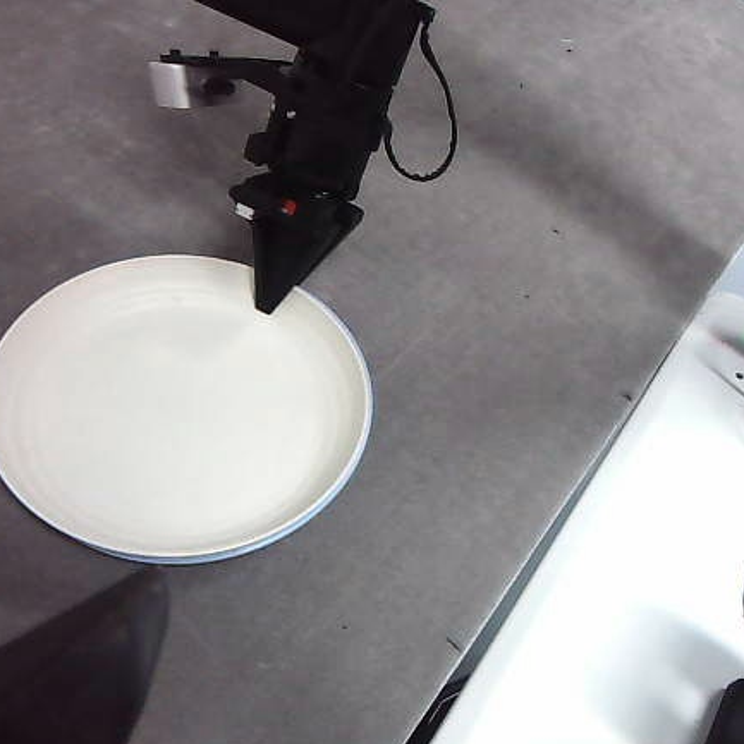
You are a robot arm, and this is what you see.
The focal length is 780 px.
(1) Measure how far the white plate at 174,404 is from the gripper's fingertips.
a) 98 cm b) 39 cm c) 156 cm d) 61 cm
Solution: b)
